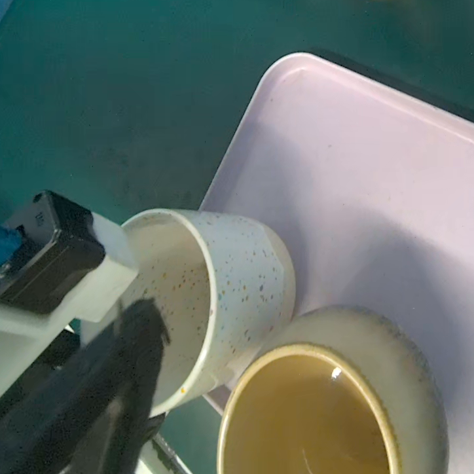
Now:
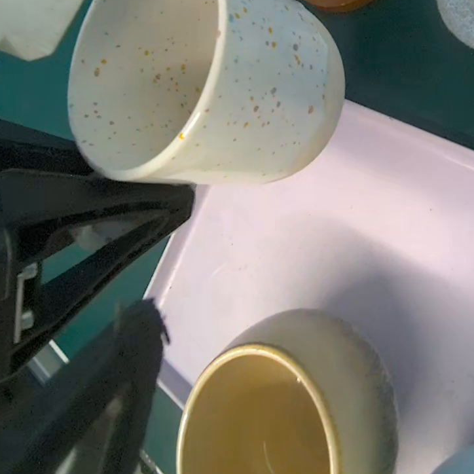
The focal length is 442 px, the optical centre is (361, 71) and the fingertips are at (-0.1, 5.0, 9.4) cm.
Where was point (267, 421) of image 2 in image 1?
[305, 424]
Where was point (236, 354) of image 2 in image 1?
[282, 354]
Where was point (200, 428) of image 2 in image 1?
[240, 431]
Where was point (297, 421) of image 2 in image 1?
[338, 424]
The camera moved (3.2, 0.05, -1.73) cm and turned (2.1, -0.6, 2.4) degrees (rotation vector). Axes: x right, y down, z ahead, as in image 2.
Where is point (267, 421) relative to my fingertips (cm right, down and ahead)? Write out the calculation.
Same point in image 1: (305, 424)
Lens distortion: small
Without the rotation = (305, 424) rotated by (-2.1, 0.6, -2.4) degrees = (324, 453)
Shift in x = 324 - 267 = 57 px
Pixels from centre = 324 - 361 = -37 px
Depth = (focal length × move right - pixels from centre × move ahead) / shift = (442 × 3.2 - (-37) × (-1.73)) / 57 = (1414.4 - 64.01) / 57 = 1350.39 / 57 = 23.7 cm
Right of the camera ≈ -5.1 cm
Down from the camera ≈ 17.7 cm
From the fingertips = (right, down, depth) - fingertips = (-5.1, 17.7, 23.7) - (-0.1, 5.0, 9.4) = (-5.0, 12.7, 14.3) cm
Between the fingers? no
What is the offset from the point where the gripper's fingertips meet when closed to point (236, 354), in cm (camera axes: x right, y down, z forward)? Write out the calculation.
Same point in image 1: (282, 354)
Lens distortion: small
Without the rotation = (282, 354) rotated by (-2.1, 0.6, -2.4) degrees = (297, 380)
Shift in x = 297 - 236 = 61 px
Pixels from centre = 297 - 361 = -64 px
Depth = (focal length × move right - pixels from centre × move ahead) / shift = (442 × 3.2 - (-64) × (-1.73)) / 61 = (1414.4 - 110.72) / 61 = 1303.68 / 61 = 21.4 cm
Right of the camera ≈ -6.0 cm
Down from the camera ≈ 12.9 cm
From the fingertips = (right, down, depth) - fingertips = (-6.0, 12.9, 21.4) - (-0.1, 5.0, 9.4) = (-5.9, 7.9, 12.0) cm
Between the fingers? no
